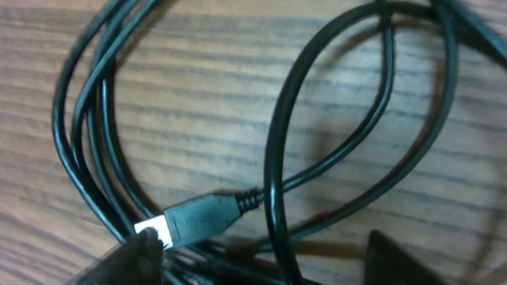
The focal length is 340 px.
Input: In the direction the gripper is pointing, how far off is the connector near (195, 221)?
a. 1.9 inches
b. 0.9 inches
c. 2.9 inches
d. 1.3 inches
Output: d.
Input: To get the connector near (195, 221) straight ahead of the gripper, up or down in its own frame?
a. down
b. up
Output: a.
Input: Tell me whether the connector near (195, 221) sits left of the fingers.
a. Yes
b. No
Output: a.
